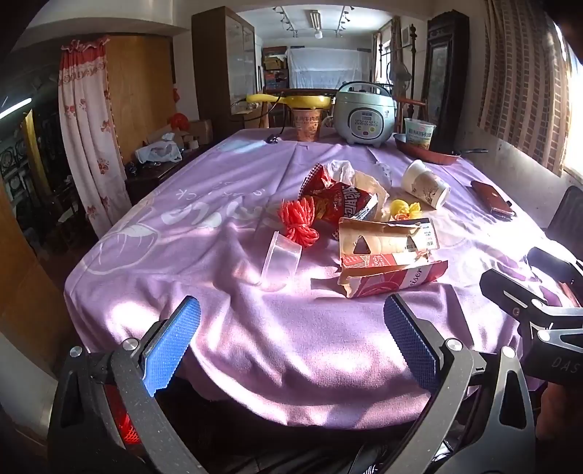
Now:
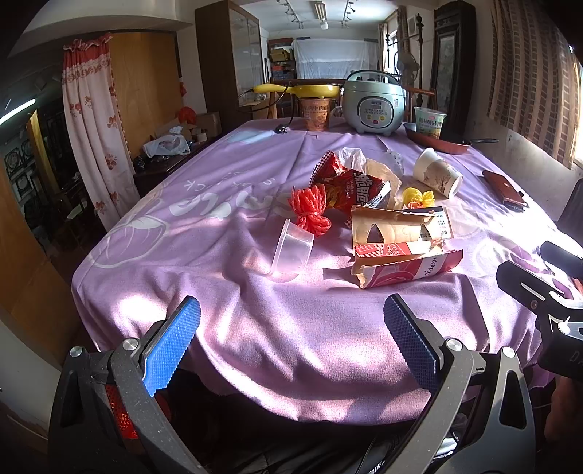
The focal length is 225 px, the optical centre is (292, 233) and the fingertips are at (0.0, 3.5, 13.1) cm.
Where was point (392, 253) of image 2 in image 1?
[378, 264]
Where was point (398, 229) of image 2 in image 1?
[385, 240]
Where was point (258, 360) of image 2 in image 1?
[248, 366]
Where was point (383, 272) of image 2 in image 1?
[368, 282]
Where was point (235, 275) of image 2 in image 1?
[225, 285]
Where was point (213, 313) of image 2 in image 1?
[204, 321]
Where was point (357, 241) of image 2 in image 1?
[344, 252]
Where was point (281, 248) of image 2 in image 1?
[270, 259]
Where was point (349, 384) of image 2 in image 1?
[336, 390]
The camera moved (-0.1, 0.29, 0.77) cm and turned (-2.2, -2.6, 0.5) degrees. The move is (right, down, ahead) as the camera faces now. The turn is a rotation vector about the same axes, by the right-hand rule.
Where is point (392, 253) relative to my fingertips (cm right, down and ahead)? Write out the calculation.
Same point in image 1: (378, 264)
Lens distortion: small
Without the rotation = (378, 264) rotated by (2.2, 2.6, -0.5) degrees = (390, 255)
Disparity in x = 390 - 392 = -2 px, too small to triangulate
Depth by eye ≈ 20.8 cm
Right of the camera ≈ 10.0 cm
Down from the camera ≈ 2.1 cm
Offset = (right, down, depth) - fingertips = (10.0, 2.1, 20.8) - (0.0, 3.5, 13.1) = (10.0, -1.4, 7.7) cm
Between the fingers? no
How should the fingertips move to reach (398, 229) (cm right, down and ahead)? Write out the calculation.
Same point in image 1: (385, 240)
Lens distortion: small
Without the rotation = (385, 240) rotated by (2.2, 2.6, -0.5) degrees = (397, 231)
Disparity in y = 231 - 229 = 2 px, too small to triangulate
Depth by eye ≈ 23.8 cm
Right of the camera ≈ 12.2 cm
Down from the camera ≈ -0.5 cm
Offset = (right, down, depth) - fingertips = (12.2, -0.5, 23.8) - (0.0, 3.5, 13.1) = (12.2, -4.0, 10.7) cm
Between the fingers? no
